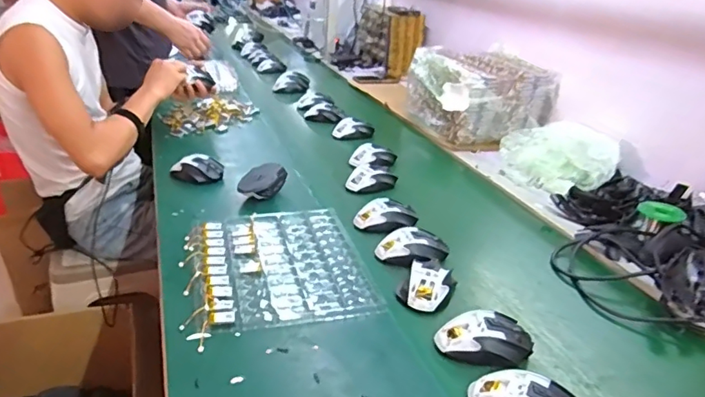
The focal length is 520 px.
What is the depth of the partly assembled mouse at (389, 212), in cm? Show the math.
Endpoints: (352, 219), (418, 219)
Actual size ≈ 11.9 cm
Size in the image = 418 - 352 = 66 px
Depth = focal length * actual size / size in the image = 520 * 11.9 / 66 = 93.8 cm
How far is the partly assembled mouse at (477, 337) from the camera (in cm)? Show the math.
Endpoints: (434, 334), (534, 345)
Actual size ≈ 12.4 cm
Size in the image = sqrt((534 - 434)^2 + (345 - 334)^2) = 101 px
Depth = focal length * actual size / size in the image = 520 * 12.4 / 101 = 63.8 cm
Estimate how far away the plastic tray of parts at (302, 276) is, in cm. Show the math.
Endpoints: (225, 311), (381, 311)
Actual size ≈ 24.4 cm
Size in the image = 381 - 225 = 156 px
Depth = focal length * actual size / size in the image = 520 * 24.4 / 156 = 81.3 cm
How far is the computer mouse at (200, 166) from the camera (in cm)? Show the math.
Endpoints: (170, 167), (223, 175)
Actual size ≈ 11.1 cm
Size in the image = sqrt((223 - 170)^2 + (175 - 167)^2) = 54 px
Depth = focal length * actual size / size in the image = 520 * 11.1 / 54 = 106.9 cm
